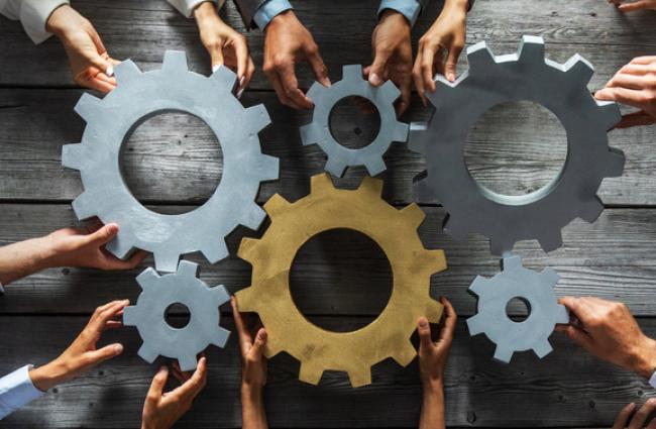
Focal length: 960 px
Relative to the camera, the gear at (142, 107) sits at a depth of 1.5m.
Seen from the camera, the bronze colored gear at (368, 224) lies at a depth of 1.6m.
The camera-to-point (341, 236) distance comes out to 1.7m.
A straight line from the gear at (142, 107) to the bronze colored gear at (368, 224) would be 0.4m long.
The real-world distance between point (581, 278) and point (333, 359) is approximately 0.5m.
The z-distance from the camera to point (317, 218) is 1.6m.
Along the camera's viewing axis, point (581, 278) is 1.7m out.
